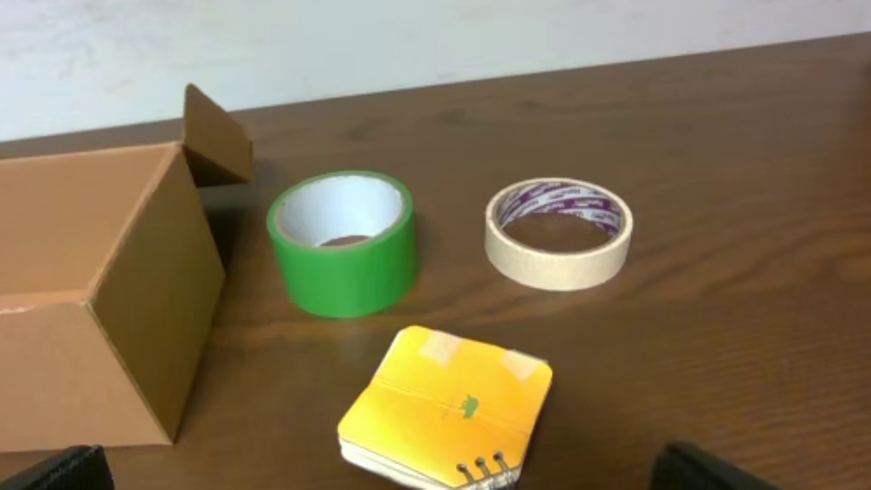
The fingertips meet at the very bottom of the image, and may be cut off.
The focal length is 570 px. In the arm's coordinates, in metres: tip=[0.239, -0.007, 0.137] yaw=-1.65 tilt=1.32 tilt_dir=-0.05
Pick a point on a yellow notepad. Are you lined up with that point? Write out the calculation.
Yellow notepad: at (438, 424)
Where the gripper would land if lowered vertically: below the picture
Gap right in the picture ~ 0.011 m
Gap up in the picture ~ 0.108 m
Picture right, in the arm's axes = (cos(yaw), sin(yaw)) = (cos(-1.65), sin(-1.65)) = (-0.079, -0.997)
Picture up, in the arm's axes = (-sin(yaw), cos(yaw)) = (0.997, -0.079)
Move = gap right * picture right + gap up * picture up = 0.011 * (-0.079, -0.997) + 0.108 * (0.997, -0.079) = (0.107, -0.019) m
New position = tip + move = (0.239, -0.007) + (0.107, -0.019) = (0.346, -0.026) m
Length of the move = sqrt(0.107**2 + (-0.019)**2) = 0.109 m
Lined up (within 0.02 m)? 0.109 >= 0.02, so no
